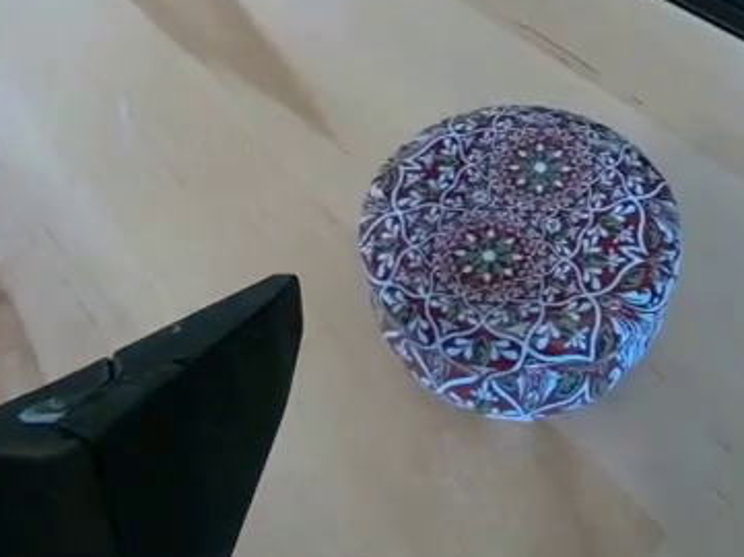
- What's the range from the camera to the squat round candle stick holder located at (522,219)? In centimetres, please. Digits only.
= 15.2
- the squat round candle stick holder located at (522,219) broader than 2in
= Yes
